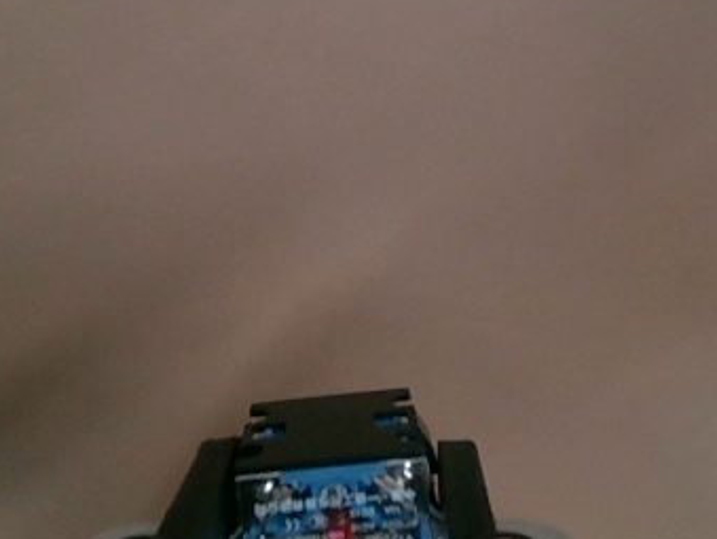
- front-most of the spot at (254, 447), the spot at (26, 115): the spot at (254, 447)
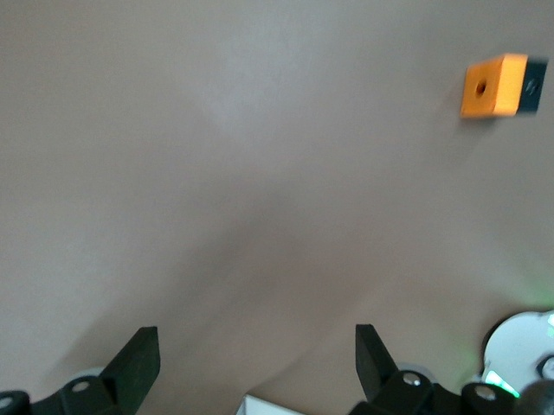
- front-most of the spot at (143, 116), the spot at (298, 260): the spot at (143, 116)
